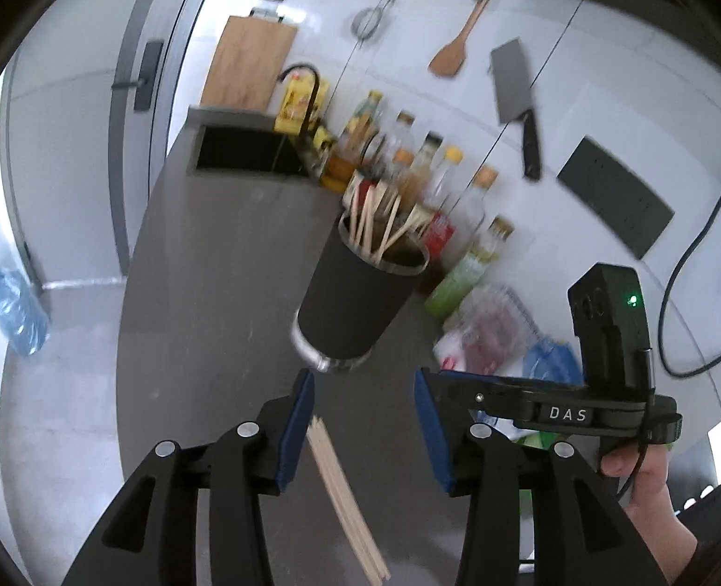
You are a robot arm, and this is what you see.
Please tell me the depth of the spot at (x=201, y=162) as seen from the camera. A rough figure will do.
Seen from the camera, the spot at (x=201, y=162) lies at a depth of 62 cm.
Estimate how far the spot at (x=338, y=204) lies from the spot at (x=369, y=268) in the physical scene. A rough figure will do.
The estimated distance from the spot at (x=338, y=204) to the spot at (x=369, y=268) is 46 cm.
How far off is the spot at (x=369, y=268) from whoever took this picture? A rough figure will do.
The spot at (x=369, y=268) has a depth from the camera of 25 cm.
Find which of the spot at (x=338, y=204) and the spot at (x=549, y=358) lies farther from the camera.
For the spot at (x=338, y=204) versus the spot at (x=549, y=358), the deeper object is the spot at (x=338, y=204).
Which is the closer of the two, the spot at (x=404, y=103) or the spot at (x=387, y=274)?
Of the spot at (x=404, y=103) and the spot at (x=387, y=274), the lower depth value goes to the spot at (x=387, y=274).
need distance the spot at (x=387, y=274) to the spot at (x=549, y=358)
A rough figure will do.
The distance from the spot at (x=387, y=274) to the spot at (x=549, y=358) is 25 cm.
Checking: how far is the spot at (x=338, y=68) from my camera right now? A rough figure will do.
The z-distance from the camera to the spot at (x=338, y=68) is 86 cm.
